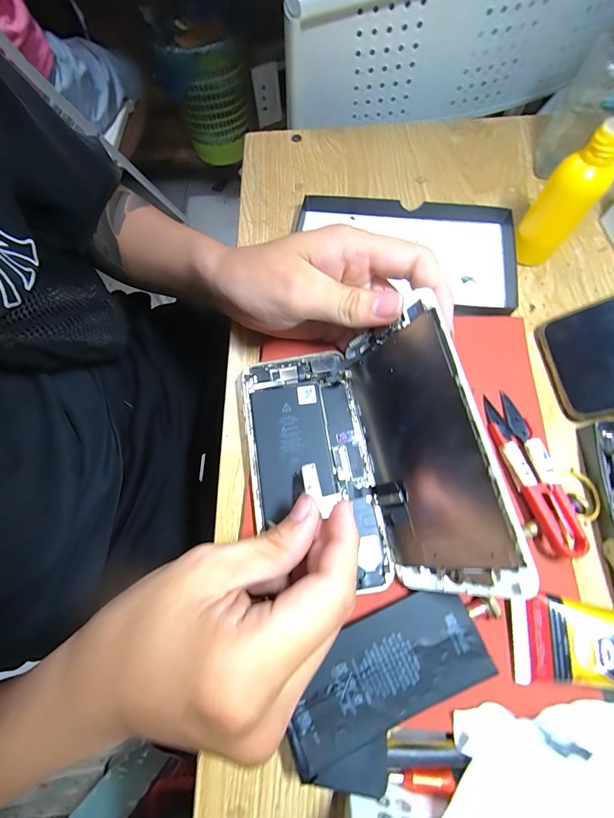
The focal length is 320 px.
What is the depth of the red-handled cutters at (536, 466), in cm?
19.2
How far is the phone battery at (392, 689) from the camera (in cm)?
16.0
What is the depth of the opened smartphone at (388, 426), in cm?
17.8
